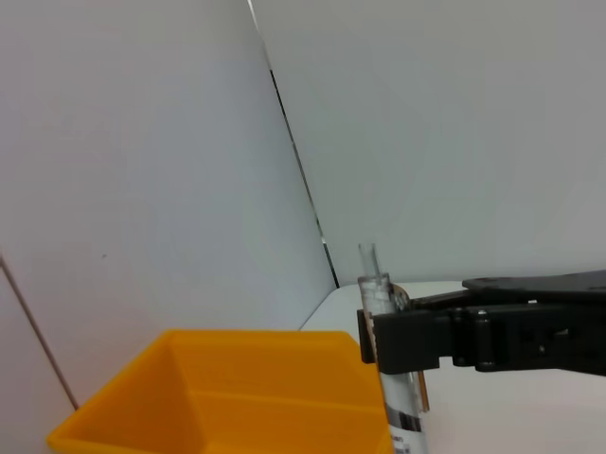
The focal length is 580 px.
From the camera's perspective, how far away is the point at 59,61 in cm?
43.3

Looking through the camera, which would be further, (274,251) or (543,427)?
(274,251)

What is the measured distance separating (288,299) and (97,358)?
263 millimetres

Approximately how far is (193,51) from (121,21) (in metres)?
0.086

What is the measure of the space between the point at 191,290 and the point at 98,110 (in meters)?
0.179

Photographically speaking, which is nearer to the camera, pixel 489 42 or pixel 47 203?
pixel 47 203

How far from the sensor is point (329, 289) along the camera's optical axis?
742 mm

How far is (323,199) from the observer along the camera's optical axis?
0.706 meters

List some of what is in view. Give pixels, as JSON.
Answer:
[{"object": "pen", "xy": [383, 303]}]

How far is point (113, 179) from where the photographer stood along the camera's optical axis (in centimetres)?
46.7

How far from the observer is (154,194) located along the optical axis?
19.82 inches

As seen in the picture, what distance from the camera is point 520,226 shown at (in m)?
0.612

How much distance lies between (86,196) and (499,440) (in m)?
0.361

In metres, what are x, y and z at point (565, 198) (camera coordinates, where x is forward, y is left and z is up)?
(0.578, -0.267, 0.031)

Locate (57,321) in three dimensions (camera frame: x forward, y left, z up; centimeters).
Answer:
(41.8, 17.2, -6.6)

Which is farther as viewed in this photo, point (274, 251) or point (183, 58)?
point (274, 251)

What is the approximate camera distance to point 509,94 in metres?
0.558

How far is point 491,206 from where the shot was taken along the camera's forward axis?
2.018 feet
